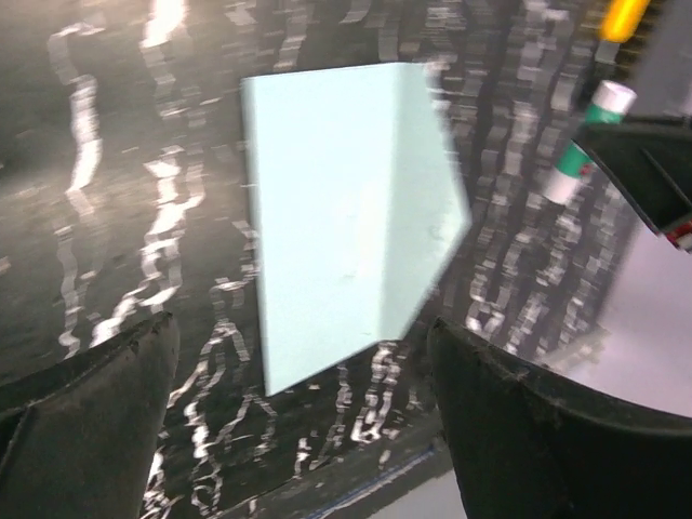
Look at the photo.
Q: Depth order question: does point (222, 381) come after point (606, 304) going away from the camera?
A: no
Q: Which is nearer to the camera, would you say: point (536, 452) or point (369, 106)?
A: Point (536, 452) is the nearer one.
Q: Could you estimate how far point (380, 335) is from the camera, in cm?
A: Point (380, 335) sits about 40.1 cm away.
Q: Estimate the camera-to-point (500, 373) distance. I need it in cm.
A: That's 9.6 cm.
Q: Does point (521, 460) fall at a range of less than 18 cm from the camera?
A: yes
